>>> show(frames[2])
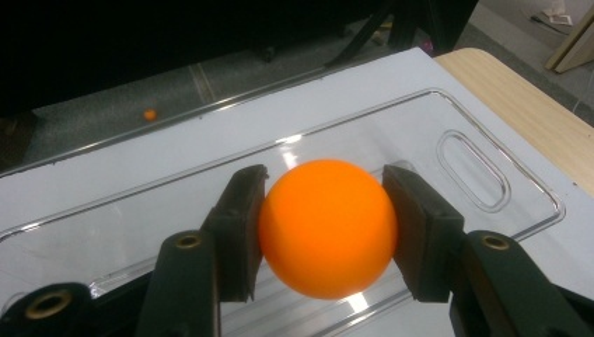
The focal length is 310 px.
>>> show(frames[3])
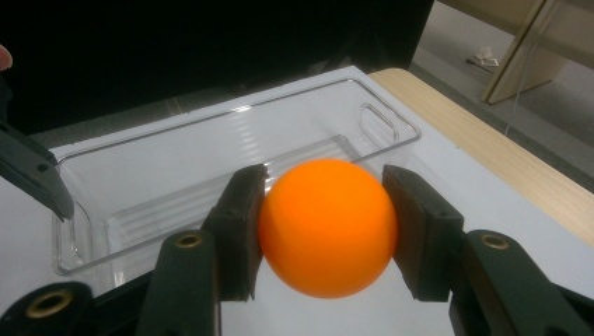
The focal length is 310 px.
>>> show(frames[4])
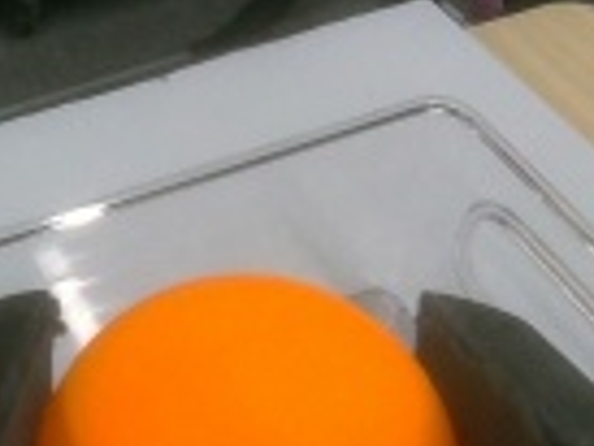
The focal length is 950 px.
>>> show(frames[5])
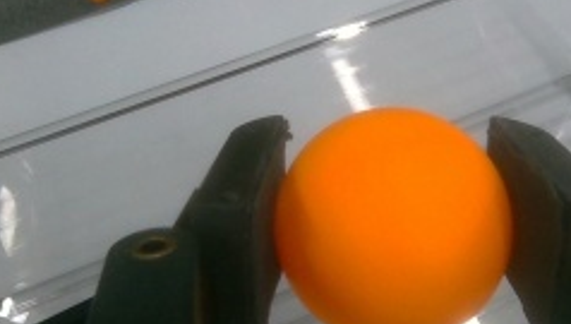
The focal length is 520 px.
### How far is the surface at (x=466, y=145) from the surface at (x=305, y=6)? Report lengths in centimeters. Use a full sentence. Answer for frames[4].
The distance from the surface at (x=466, y=145) to the surface at (x=305, y=6) is 142.7 cm.

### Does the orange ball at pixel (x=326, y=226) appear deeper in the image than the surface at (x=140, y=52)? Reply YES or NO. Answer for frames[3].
NO

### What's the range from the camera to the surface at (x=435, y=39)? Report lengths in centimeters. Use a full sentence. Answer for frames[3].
The surface at (x=435, y=39) appears at a camera distance of 211.9 cm.

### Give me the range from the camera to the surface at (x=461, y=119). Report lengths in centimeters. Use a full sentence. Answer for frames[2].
The surface at (x=461, y=119) has a depth from the camera of 18.7 cm.

